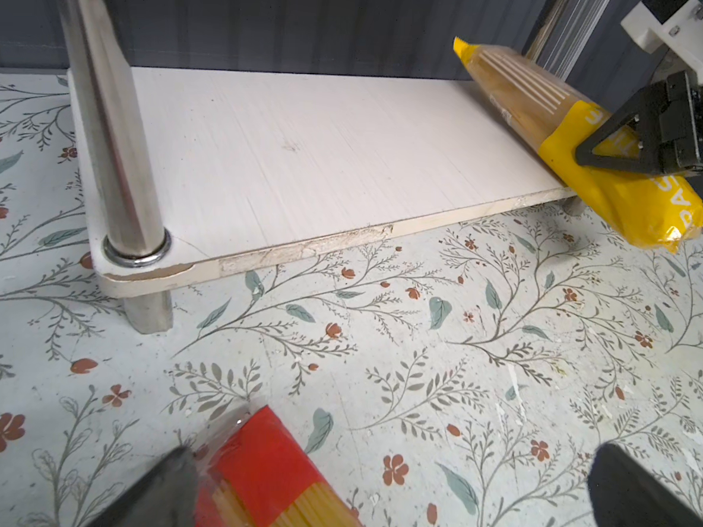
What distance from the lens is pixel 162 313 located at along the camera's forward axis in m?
0.25

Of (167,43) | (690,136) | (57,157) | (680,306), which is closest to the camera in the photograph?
(690,136)

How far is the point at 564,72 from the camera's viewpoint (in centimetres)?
77.0

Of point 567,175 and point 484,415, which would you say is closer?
point 484,415

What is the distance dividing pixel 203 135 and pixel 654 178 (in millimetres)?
357

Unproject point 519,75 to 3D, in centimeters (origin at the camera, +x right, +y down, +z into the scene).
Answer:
(18.2, -19.0, 40.3)

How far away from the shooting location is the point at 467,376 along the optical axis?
0.29 meters

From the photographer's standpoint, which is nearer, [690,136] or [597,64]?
[690,136]

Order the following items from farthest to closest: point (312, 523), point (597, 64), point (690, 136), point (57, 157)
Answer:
1. point (597, 64)
2. point (57, 157)
3. point (690, 136)
4. point (312, 523)

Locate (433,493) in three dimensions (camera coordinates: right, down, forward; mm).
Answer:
(49, 124, 235)

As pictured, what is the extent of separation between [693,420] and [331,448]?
29.9 centimetres

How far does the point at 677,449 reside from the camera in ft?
0.94

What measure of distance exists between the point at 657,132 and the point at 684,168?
0.03 metres

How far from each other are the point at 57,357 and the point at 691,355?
1.643 feet

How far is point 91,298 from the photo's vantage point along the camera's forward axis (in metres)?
0.27

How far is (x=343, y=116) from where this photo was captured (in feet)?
1.17

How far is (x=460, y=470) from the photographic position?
0.25 meters

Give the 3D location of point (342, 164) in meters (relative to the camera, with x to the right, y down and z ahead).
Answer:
(-0.005, -0.073, 0.309)

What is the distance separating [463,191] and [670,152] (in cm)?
16.2

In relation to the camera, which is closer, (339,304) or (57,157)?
(339,304)

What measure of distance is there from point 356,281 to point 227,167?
0.408ft

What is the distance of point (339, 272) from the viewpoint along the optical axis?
32.9 cm

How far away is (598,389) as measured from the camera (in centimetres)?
30.6
